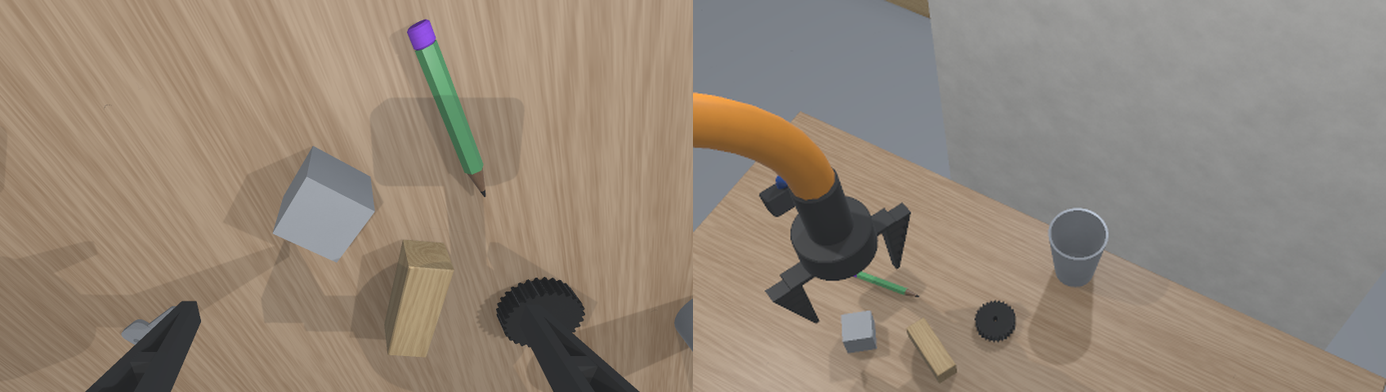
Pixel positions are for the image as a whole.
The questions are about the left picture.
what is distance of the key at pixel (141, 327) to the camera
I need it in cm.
Roughly 25.3 centimeters from the viewpoint.
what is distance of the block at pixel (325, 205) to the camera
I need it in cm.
Roughly 16.6 centimeters from the viewpoint.
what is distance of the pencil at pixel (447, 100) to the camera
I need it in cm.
Roughly 16.7 centimeters from the viewpoint.
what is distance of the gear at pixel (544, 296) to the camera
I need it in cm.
Roughly 22.3 centimeters from the viewpoint.
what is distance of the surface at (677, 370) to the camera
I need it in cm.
Roughly 28.2 centimeters from the viewpoint.
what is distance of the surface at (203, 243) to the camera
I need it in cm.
Roughly 22.0 centimeters from the viewpoint.
